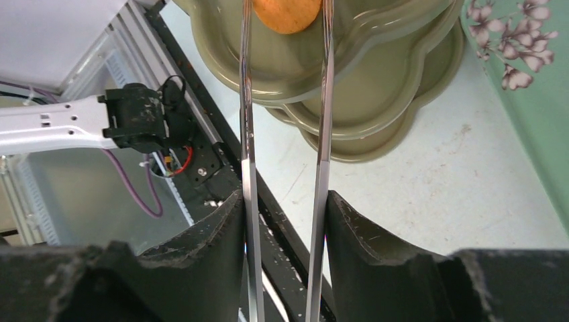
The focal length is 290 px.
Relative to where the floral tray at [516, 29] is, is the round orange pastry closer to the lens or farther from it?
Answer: closer
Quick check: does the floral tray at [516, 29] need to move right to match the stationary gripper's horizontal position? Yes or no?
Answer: no
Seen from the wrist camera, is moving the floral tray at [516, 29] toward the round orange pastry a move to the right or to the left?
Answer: left
